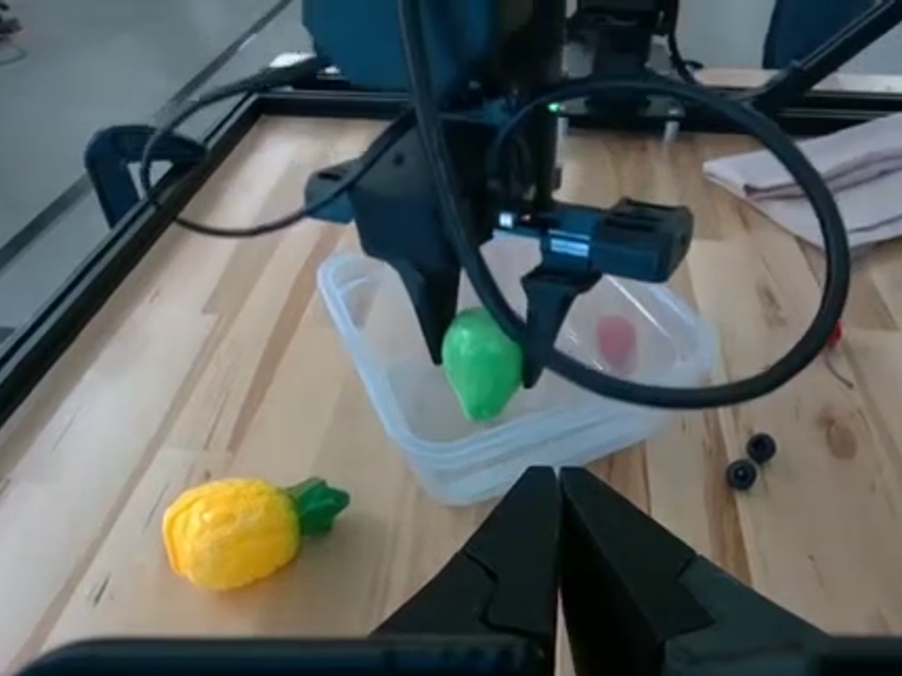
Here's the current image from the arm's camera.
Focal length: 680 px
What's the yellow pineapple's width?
4.5 centimeters.
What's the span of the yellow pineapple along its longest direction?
7.1 centimeters.
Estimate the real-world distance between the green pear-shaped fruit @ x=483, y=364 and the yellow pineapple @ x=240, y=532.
13.0 centimeters.
